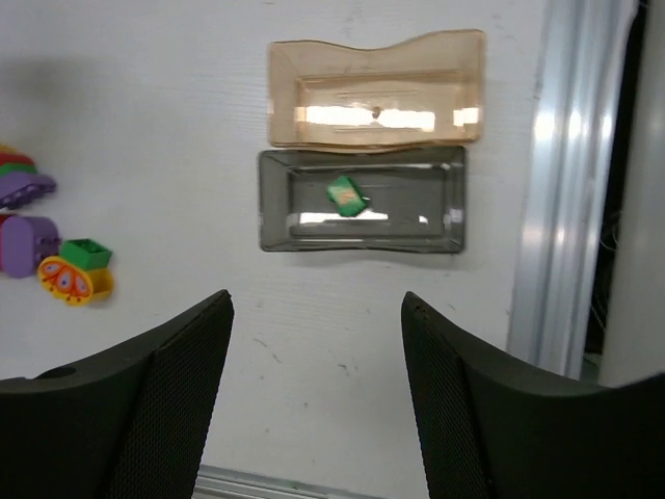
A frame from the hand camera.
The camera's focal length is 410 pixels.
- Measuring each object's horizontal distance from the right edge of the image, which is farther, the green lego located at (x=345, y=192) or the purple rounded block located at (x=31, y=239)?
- the purple rounded block
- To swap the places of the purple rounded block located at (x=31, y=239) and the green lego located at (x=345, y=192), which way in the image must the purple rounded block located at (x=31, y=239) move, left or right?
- right
